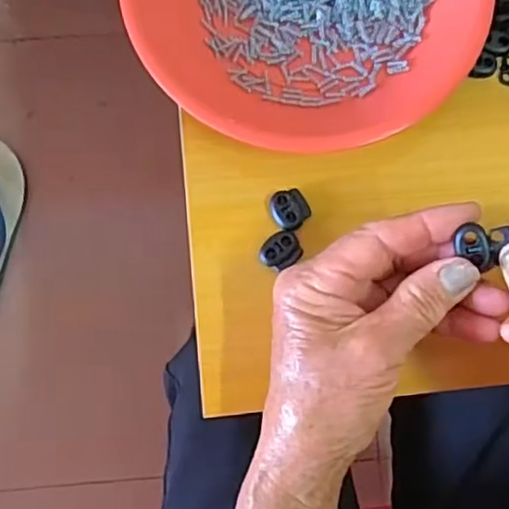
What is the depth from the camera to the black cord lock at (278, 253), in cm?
34.6
